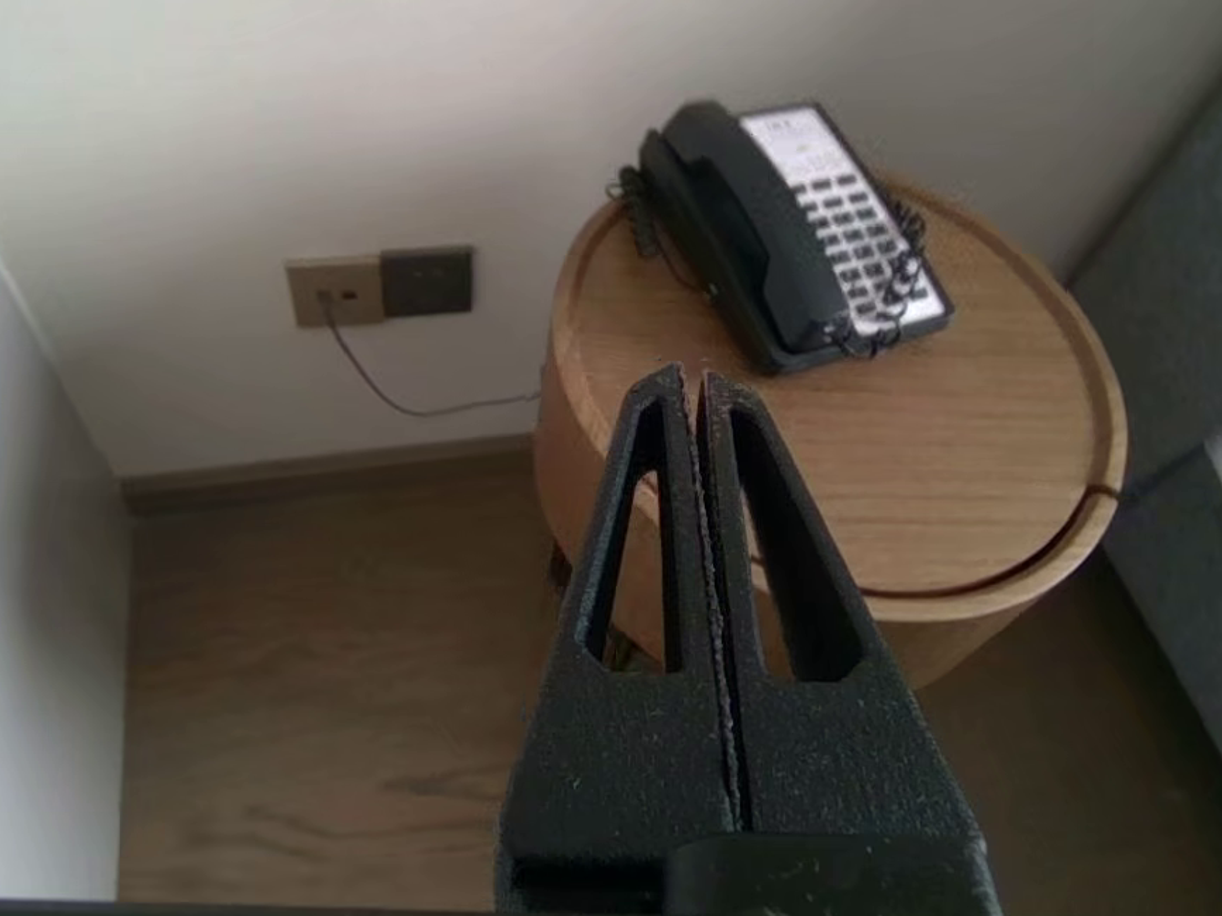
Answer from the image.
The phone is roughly 22.0 centimetres across.
